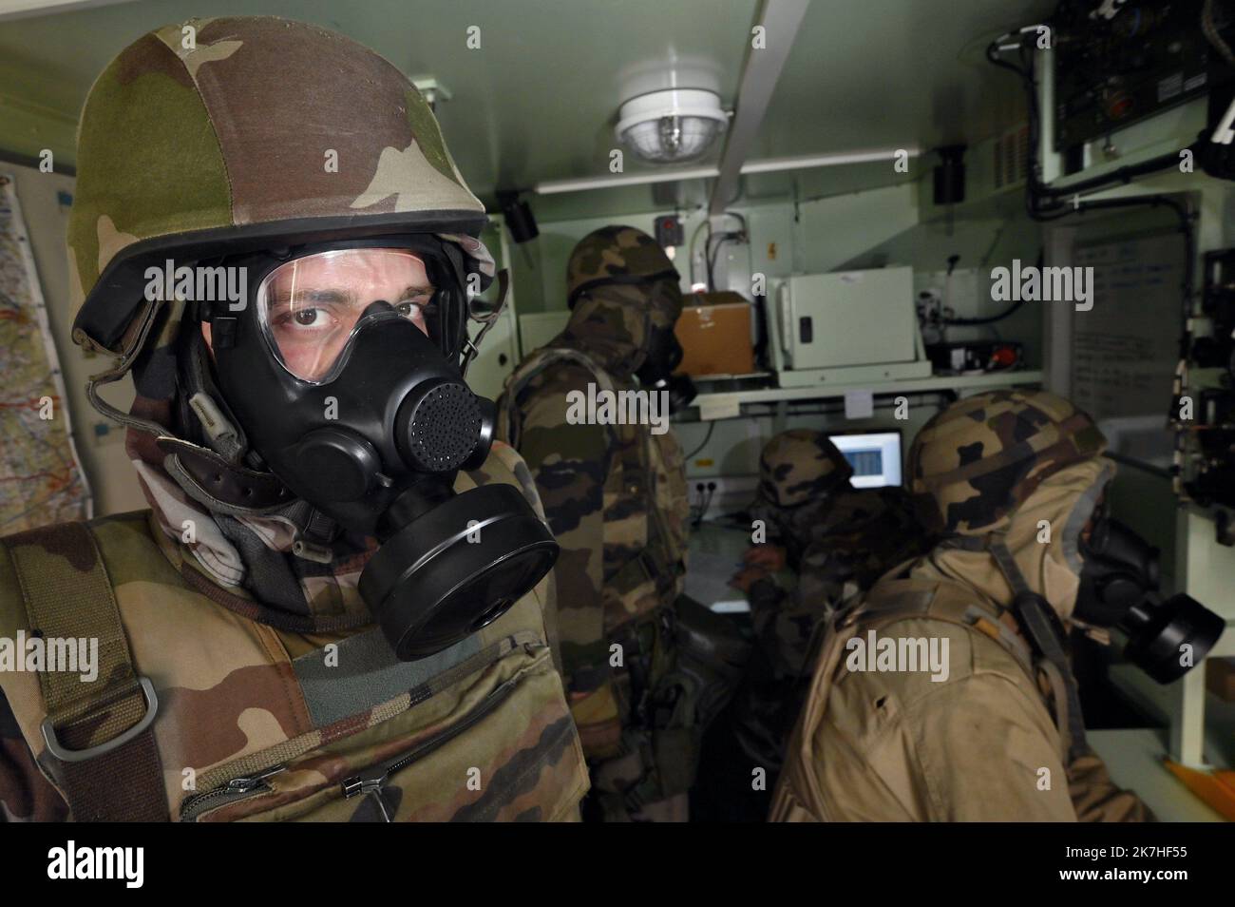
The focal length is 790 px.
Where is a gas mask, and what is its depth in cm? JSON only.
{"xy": [381, 425], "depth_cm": 50.8}
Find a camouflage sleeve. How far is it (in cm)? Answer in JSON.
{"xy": [571, 514], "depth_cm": 108.1}
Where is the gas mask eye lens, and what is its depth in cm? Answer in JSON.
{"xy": [336, 304], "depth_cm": 54.8}
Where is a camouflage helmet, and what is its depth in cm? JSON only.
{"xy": [250, 157], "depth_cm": 52.2}
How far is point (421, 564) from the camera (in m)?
0.501
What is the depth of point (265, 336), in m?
0.523
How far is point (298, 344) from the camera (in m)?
0.538
